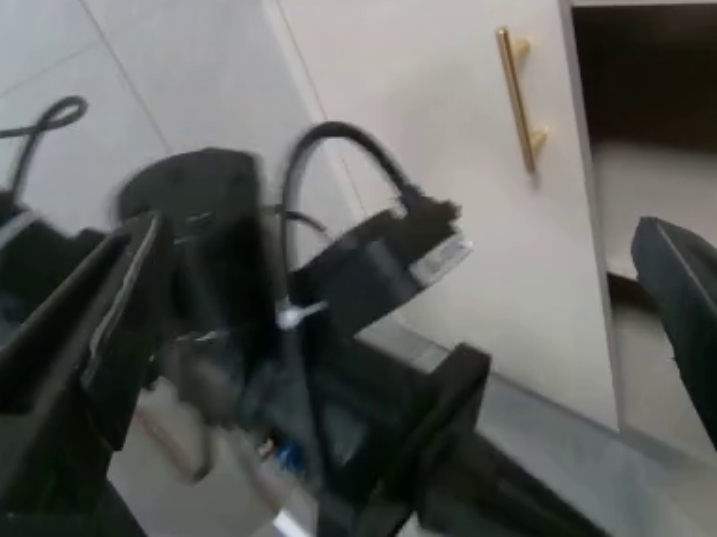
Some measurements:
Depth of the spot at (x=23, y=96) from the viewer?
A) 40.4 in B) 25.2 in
B)
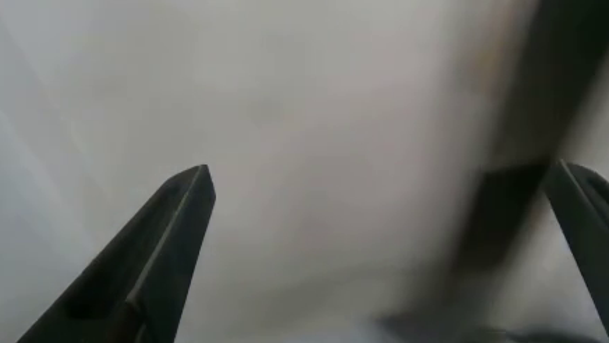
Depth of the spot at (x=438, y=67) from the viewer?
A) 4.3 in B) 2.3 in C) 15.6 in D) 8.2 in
C)
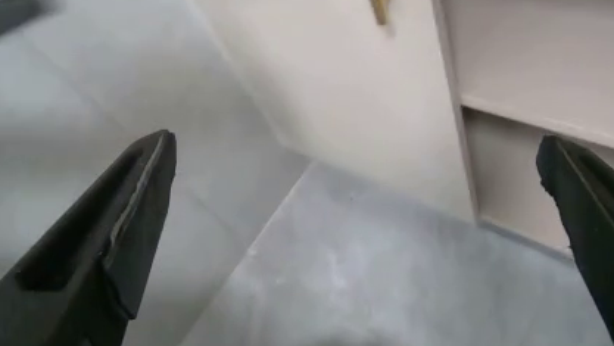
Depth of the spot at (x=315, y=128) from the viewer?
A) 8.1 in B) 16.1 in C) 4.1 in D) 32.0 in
D)
